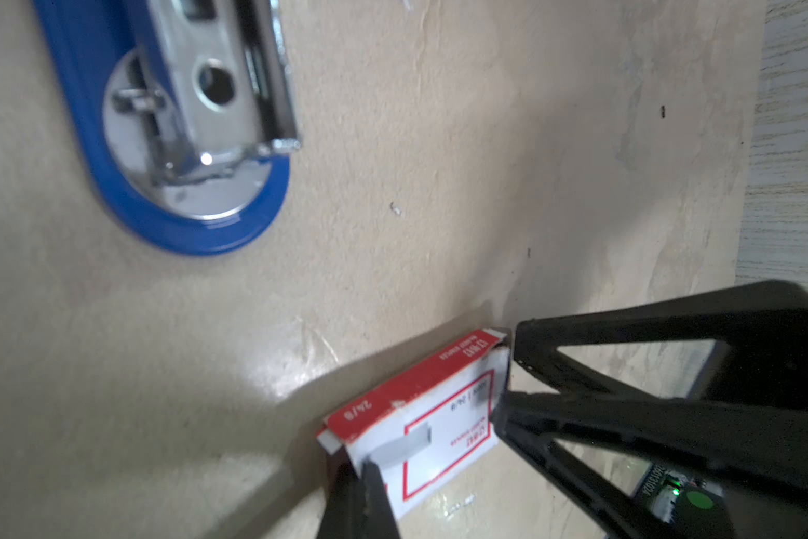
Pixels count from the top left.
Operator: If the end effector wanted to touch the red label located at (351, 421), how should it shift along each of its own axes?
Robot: 0.1 cm left; 1.6 cm up; 0.6 cm forward
